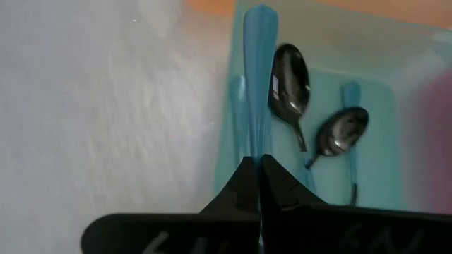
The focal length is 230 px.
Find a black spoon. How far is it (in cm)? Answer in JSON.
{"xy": [341, 131], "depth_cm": 19.7}
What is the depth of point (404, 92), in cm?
22.7
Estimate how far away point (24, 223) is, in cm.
16.3
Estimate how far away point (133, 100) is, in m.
0.197
